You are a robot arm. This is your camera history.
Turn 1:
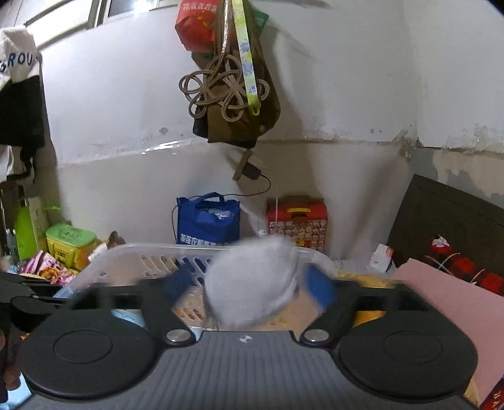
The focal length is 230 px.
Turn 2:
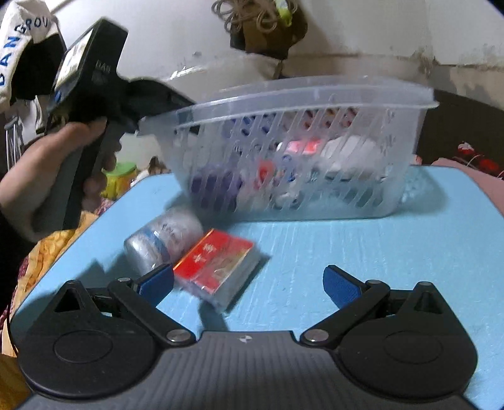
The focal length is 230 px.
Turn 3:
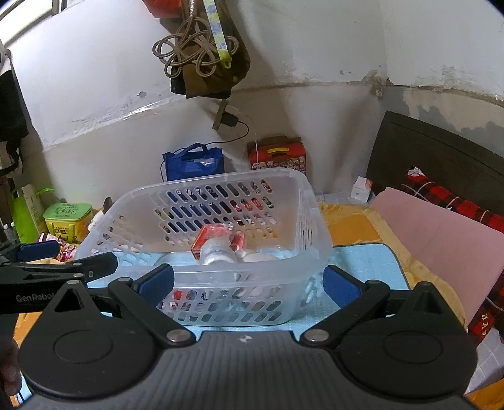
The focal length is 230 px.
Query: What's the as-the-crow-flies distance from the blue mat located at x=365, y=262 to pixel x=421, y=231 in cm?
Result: 46.6 cm
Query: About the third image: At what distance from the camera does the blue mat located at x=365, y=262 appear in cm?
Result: 32.0 cm
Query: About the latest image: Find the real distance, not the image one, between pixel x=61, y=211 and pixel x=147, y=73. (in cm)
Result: 79.5 cm
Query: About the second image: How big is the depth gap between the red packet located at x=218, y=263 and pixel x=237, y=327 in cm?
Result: 2.6 cm
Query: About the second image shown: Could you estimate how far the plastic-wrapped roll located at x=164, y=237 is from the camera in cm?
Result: 18.9 cm
